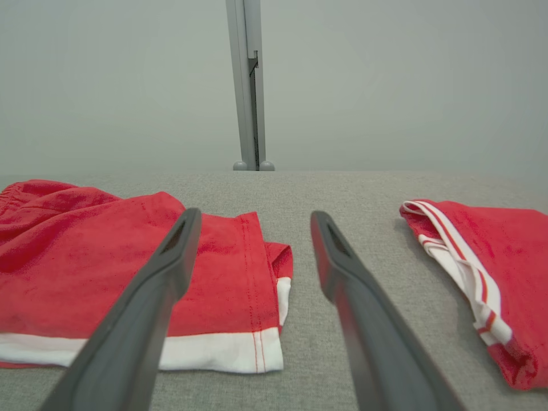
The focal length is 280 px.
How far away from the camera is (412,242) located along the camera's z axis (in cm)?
28.1

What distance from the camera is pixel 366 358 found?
6.2 cm

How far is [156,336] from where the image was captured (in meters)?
0.066

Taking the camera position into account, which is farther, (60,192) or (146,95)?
(146,95)

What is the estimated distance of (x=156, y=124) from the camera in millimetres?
702

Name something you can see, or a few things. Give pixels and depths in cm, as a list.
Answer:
- red garment (523, 273): 22.3 cm
- shorts (67, 263): 22.7 cm

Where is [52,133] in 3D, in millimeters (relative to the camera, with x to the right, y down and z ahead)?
(-627, -203, 739)

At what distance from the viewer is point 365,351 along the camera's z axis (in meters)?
0.064

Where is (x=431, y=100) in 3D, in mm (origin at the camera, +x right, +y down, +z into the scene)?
(345, -232, 623)

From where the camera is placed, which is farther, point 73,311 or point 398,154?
point 398,154

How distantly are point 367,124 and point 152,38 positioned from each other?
20.68 inches

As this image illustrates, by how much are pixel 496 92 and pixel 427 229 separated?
539 millimetres

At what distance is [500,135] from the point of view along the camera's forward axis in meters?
0.648

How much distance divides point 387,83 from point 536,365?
585 mm

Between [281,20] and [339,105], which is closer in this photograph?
[281,20]

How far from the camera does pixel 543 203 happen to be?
357mm

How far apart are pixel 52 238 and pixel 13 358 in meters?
0.105

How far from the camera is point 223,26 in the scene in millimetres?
578
